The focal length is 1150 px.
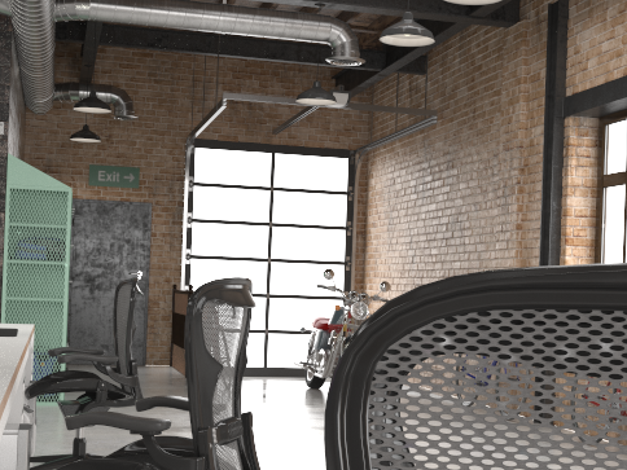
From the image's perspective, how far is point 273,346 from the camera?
15.3 metres

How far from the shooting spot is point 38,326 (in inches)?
398

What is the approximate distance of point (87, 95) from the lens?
13679 millimetres

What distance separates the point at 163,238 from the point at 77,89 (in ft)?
7.73

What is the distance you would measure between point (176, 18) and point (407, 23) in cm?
273

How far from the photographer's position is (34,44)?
1011 cm

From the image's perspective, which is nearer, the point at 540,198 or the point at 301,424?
the point at 301,424

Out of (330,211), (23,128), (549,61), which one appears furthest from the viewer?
(330,211)

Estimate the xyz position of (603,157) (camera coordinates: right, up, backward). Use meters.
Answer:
(2.38, 0.64, -9.31)

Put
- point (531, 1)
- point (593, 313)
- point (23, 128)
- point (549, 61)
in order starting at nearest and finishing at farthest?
point (593, 313), point (549, 61), point (531, 1), point (23, 128)

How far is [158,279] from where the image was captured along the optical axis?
590 inches

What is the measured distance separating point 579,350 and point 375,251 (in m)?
14.2

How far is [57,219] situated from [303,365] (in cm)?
369

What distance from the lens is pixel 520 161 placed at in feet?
33.6

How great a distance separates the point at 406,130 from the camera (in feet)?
43.7

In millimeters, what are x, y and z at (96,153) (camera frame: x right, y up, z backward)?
(-2751, 1032, -14893)

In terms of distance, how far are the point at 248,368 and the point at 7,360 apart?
36.8ft

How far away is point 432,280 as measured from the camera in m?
12.6

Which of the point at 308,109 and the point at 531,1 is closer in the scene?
the point at 531,1

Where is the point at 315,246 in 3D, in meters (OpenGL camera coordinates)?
(0.03, -0.16, -15.47)

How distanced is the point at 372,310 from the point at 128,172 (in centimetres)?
360

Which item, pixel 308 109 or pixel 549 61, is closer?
pixel 549 61

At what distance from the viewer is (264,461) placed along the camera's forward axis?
22.8 ft
